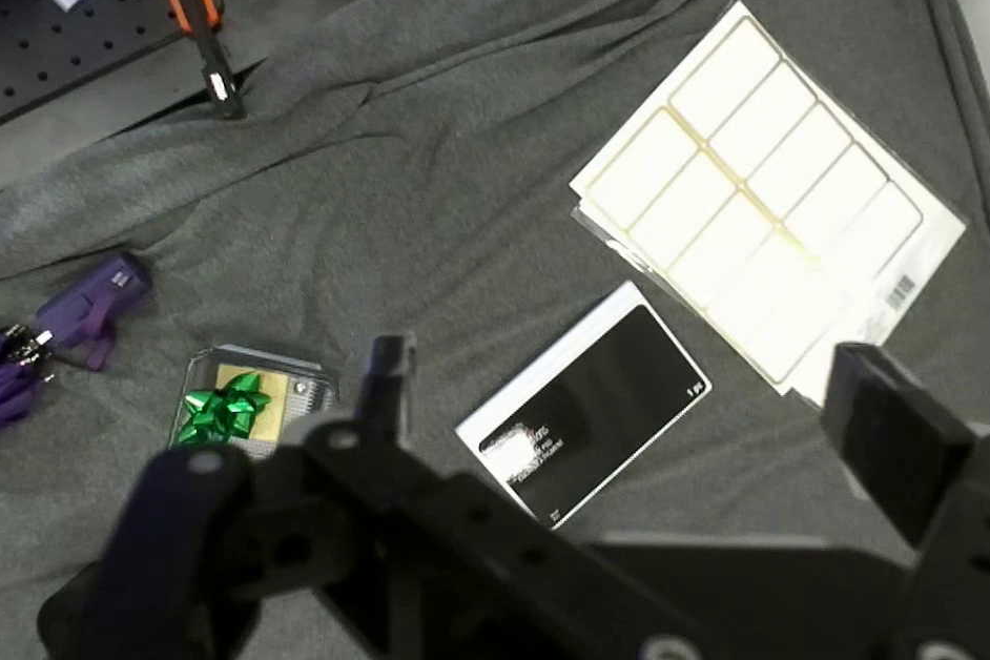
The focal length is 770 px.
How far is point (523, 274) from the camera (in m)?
0.65
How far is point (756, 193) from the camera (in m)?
0.69
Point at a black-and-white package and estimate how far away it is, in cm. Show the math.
Location: (595, 409)
Edges: (539, 354), (632, 460)
Size in the image = √((632 - 539)² + (460 - 354)²) = 141 px
Actual size ≈ 12.9 cm
Distance = focal length × actual size / size in the image = 770 × 12.9 / 141 = 70.4 cm
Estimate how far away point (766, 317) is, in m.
0.70
